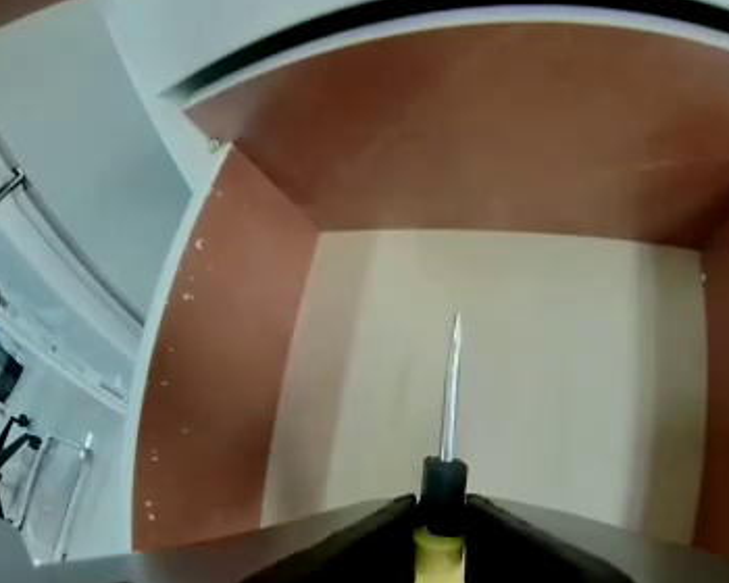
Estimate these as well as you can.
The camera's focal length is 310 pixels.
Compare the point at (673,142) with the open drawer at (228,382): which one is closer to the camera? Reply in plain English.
For the point at (673,142) versus the open drawer at (228,382), closer to the camera is the point at (673,142).

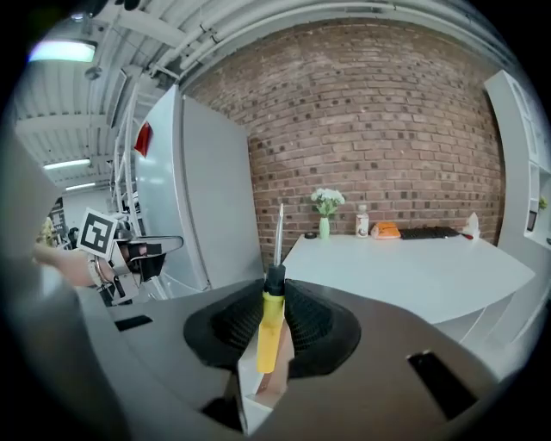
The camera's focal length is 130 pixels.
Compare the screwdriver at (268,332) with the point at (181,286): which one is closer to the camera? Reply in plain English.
For the screwdriver at (268,332) versus the point at (181,286), closer to the camera is the screwdriver at (268,332).

